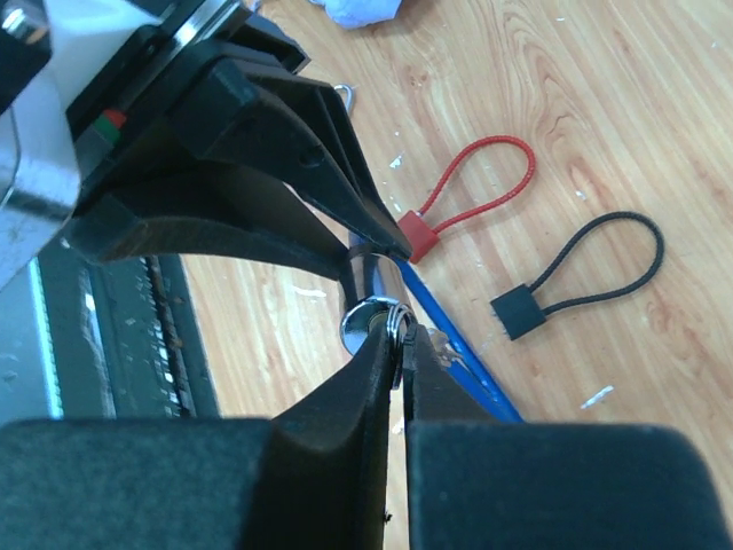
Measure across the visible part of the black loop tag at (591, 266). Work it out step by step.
Physical size ≈ 13.9 cm
Endpoints: (496, 314), (660, 232)
Size in the image = √((660 - 496)² + (314 - 232)²) = 183 px
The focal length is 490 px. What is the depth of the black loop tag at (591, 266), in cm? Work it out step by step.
Depth = focal length · physical size / size in the image = 490 · 13.9 / 183 = 37.2 cm
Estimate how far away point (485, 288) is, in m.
0.396
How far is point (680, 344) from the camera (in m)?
0.354
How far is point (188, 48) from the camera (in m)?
0.117
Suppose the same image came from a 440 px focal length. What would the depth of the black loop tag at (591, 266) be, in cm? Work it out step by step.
Depth = focal length · physical size / size in the image = 440 · 13.9 / 183 = 33.4 cm
